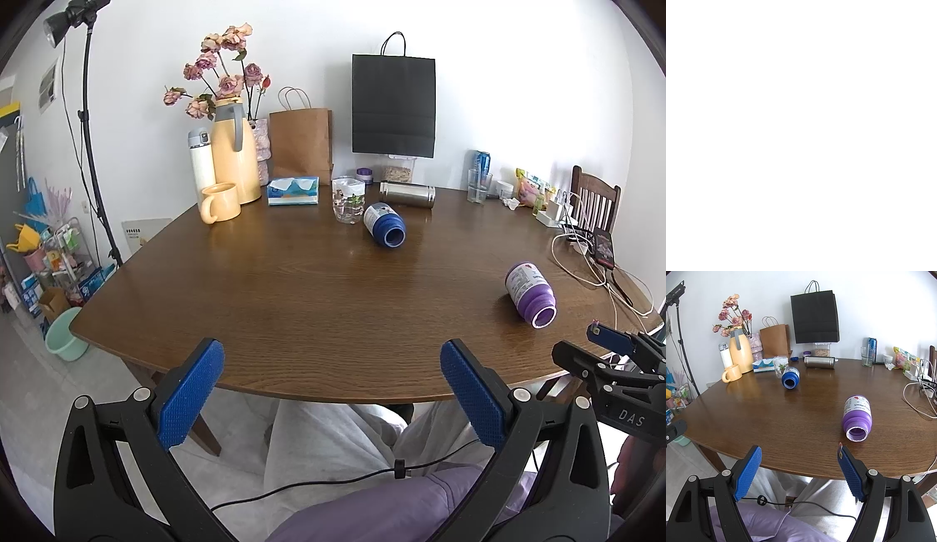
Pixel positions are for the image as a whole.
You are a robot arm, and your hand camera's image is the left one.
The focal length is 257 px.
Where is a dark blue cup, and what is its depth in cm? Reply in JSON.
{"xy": [385, 225], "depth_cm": 42.9}
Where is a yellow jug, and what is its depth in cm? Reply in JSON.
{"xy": [234, 154], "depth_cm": 58.6}
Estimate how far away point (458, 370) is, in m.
0.088
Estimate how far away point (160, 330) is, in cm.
28.4
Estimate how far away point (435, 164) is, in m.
0.811
